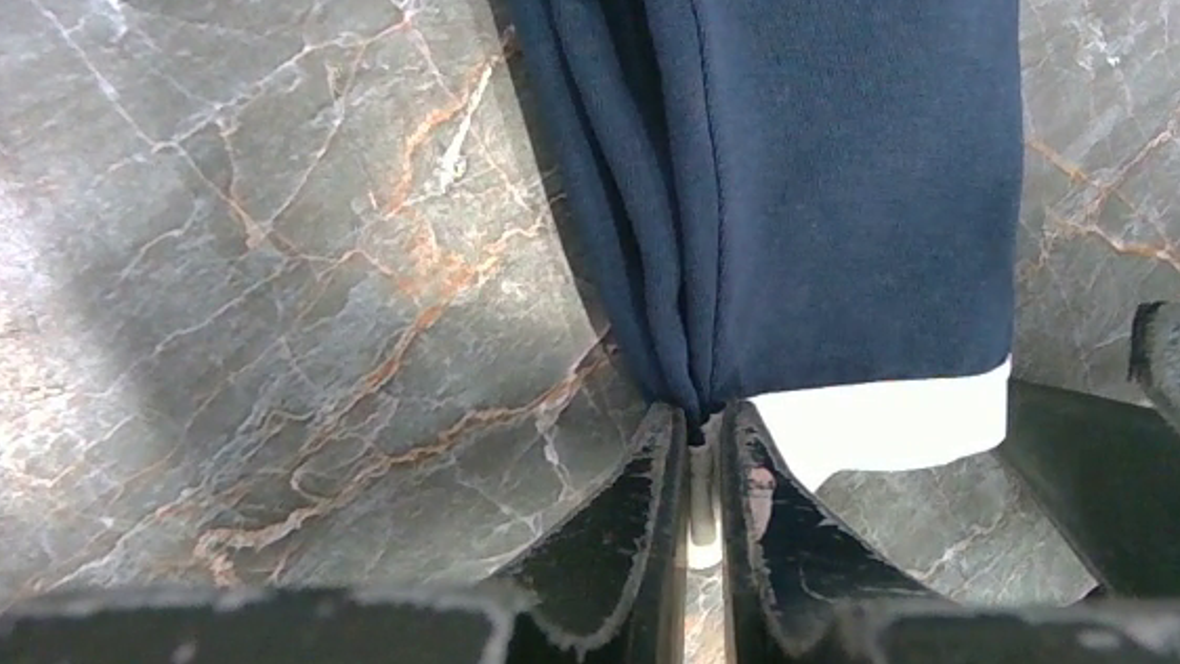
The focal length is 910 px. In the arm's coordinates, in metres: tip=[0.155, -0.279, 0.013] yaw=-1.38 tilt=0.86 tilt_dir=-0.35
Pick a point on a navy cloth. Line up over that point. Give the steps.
Navy cloth: pixel (777, 74)
Where the gripper would land: (685, 413)
Offset right in the image ≈ 0.008 m
Offset up in the image ≈ 0.056 m
Image right, in the arm's axes = (cos(yaw), sin(yaw)) = (cos(-1.38), sin(-1.38)) = (0.190, -0.982)
Image up, in the arm's axes = (-sin(yaw), cos(yaw)) = (0.982, 0.190)
Move = offset right × image right + offset up × image up = 0.008 × (0.190, -0.982) + 0.056 × (0.982, 0.190) = (0.057, 0.003) m
Target = tip + move = (0.155, -0.279) + (0.057, 0.003) = (0.212, -0.276) m
Distance to move = √(0.057² + 0.003²) = 0.057 m
Lined up before the move (within 0.02 m)? 0.057 ≥ 0.02, so no
